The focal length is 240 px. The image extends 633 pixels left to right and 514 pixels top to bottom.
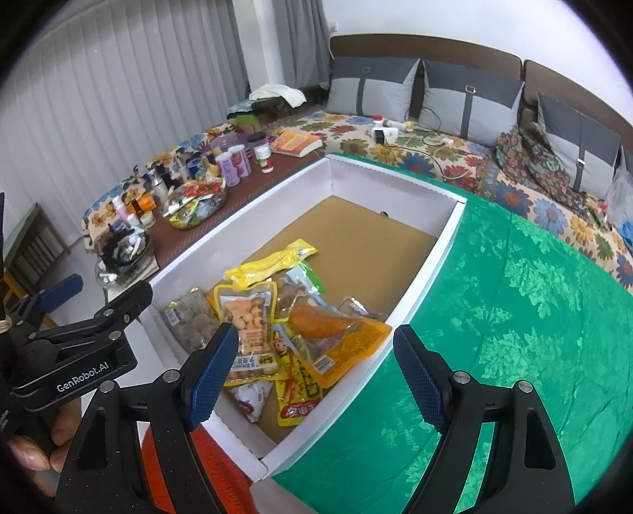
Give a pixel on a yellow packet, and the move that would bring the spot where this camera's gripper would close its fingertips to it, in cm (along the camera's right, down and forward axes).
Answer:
(276, 260), offset (-6.7, -3.9, 30.8)

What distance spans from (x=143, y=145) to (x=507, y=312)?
3.04 meters

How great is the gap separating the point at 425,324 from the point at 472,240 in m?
0.23

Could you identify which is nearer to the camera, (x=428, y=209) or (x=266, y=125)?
(x=428, y=209)

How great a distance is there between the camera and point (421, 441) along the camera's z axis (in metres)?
0.22

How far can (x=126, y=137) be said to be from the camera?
5.750 ft

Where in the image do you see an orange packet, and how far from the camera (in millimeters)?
(336, 336), 264 millimeters

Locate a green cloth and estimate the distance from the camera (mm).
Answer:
[514,300], 322 mm

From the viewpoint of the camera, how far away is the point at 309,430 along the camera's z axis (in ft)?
0.57

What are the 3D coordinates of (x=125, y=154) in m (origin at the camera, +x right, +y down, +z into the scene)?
(-1.994, -1.153, 1.834)

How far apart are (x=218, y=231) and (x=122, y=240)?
1.697 feet

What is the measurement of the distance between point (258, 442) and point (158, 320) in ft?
0.73

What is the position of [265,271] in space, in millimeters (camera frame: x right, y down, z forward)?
(-84, 16, 421)

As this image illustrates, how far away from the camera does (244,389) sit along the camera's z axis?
0.898ft

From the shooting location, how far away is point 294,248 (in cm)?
46.1

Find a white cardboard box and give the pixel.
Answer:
(435, 253)

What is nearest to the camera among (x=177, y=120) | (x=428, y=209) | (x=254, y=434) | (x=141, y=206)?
(x=254, y=434)

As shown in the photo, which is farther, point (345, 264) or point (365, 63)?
point (365, 63)

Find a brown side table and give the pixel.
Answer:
(288,168)

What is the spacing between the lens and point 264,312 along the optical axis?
0.34m

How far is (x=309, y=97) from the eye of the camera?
4.753ft

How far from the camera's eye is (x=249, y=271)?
16.42 inches
